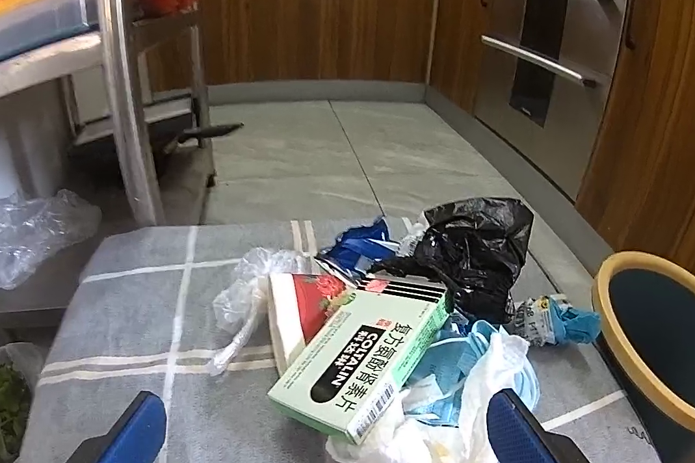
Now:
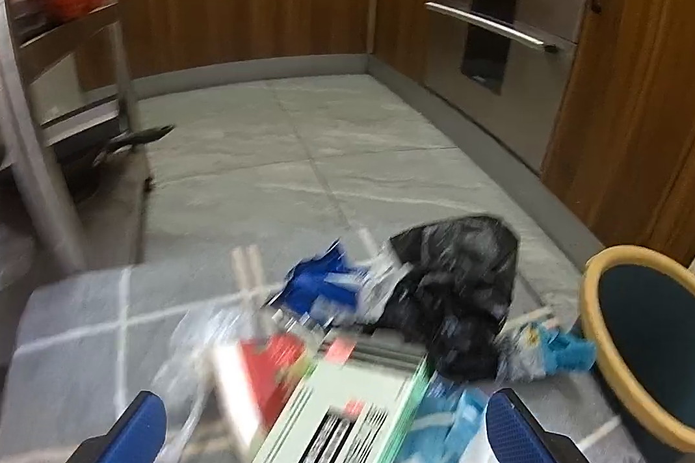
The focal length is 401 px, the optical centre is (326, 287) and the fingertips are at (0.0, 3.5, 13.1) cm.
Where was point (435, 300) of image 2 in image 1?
[456, 243]
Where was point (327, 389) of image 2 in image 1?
[363, 313]
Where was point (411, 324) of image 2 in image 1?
[436, 262]
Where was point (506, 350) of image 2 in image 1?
[520, 314]
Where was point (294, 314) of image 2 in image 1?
[339, 268]
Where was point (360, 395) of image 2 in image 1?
[389, 316]
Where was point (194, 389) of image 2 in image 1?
[247, 311]
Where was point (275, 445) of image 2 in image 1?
[313, 351]
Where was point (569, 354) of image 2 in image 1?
[577, 323]
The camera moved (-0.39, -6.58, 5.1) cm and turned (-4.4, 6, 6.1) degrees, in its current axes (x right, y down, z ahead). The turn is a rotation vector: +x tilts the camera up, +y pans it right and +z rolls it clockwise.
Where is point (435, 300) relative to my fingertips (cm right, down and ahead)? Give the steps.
In image 1: (456, 243)
Lens distortion: small
Corrected for the turn = (456, 243) rotated by (4.4, -6, -6.1) degrees = (405, 202)
Parallax in y = 202 - 300 = -98 px
Pixels from centre = 202 - 287 = -85 px
Depth = (focal length * move down - pixels from centre * move ahead) / parallax = (401 * (-6.58) - (-85) * 5.1) / (-98) = (-2638.58 - (-433.5)) / (-98) = -2205.08 / (-98) = 22.5 cm
Right of the camera: about 6.3 cm
Down from the camera: about 0.7 cm
From the fingertips = (right, down, depth) - fingertips = (6.3, 0.7, 22.5) - (0.0, 3.5, 13.1) = (6.3, -2.8, 9.4) cm
Between the fingers? no
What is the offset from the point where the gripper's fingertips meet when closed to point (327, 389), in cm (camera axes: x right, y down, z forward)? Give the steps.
In image 1: (363, 313)
Lens distortion: small
Corrected for the turn = (363, 313) rotated by (4.4, -6, -6.1) degrees = (322, 280)
Parallax in y = 280 - 389 = -109 px
Pixels from centre = 280 - 287 = -7 px
Depth = (focal length * move down - pixels from centre * move ahead) / parallax = (401 * (-6.58) - (-7) * 5.1) / (-109) = (-2638.58 - (-35.7)) / (-109) = -2602.88 / (-109) = 23.9 cm
Right of the camera = (x - centre x) * depth / focal length = (327 - 326) * 23.9 / 401 = 0.1 cm
Down from the camera = (y - centre y) * depth / focal length = (389 - 287) * 23.9 / 401 = 6.1 cm
From the fingertips = (right, down, depth) - fingertips = (0.1, 6.1, 23.9) - (0.0, 3.5, 13.1) = (0.1, 2.6, 10.8) cm
Between the fingers? no
